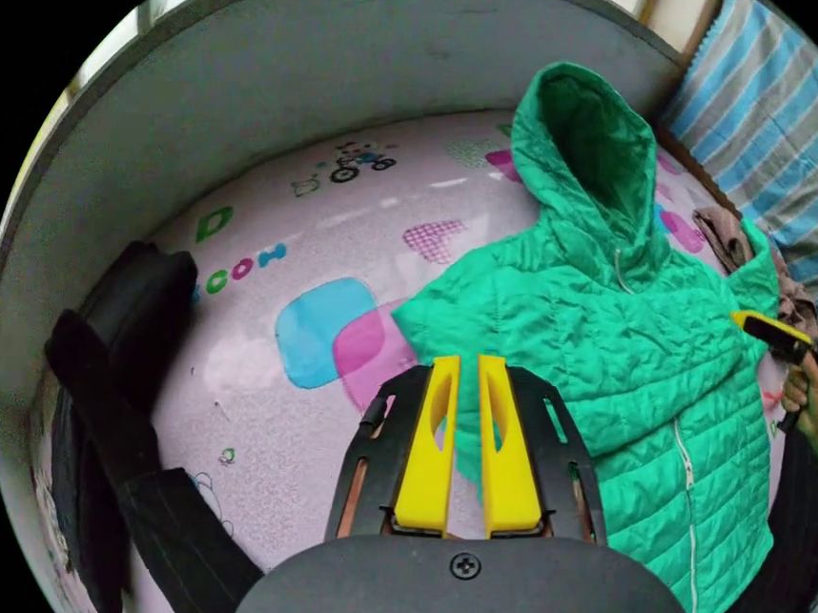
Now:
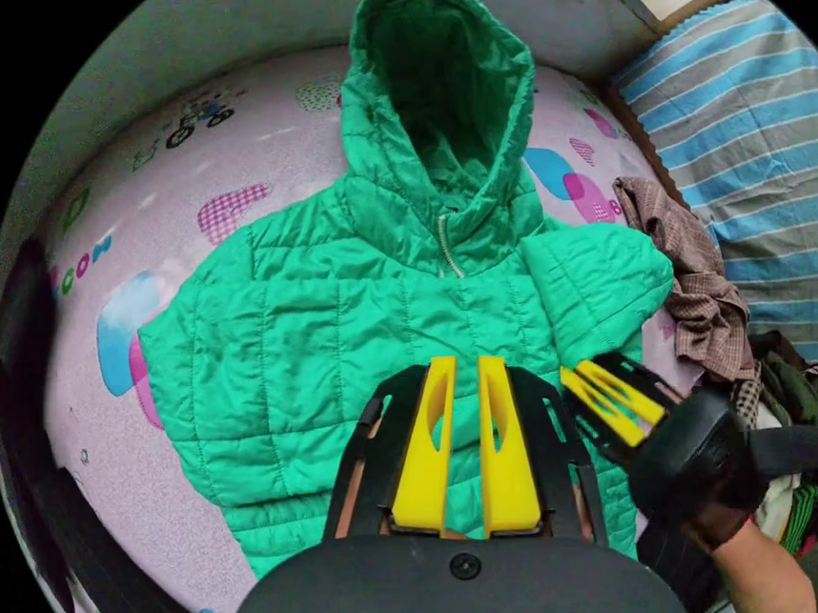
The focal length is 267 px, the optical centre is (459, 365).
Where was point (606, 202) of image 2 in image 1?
[693, 232]
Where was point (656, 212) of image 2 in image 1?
[733, 233]
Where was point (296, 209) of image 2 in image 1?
[518, 241]
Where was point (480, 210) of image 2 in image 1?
[644, 245]
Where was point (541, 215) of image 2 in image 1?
[669, 248]
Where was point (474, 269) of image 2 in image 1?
[639, 288]
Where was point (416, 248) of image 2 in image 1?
[607, 273]
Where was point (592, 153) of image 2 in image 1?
[669, 191]
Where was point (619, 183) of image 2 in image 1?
[697, 214]
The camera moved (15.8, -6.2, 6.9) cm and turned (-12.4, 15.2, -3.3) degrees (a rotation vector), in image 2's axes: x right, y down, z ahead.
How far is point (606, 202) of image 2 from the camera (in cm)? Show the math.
Match in image 1: (693, 232)
Lens distortion: too large to triangulate
Estimated depth ~ 42.8 cm
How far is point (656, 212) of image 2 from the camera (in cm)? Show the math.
Match in image 1: (733, 233)
Lens distortion: too large to triangulate
Estimated depth ~ 35.1 cm
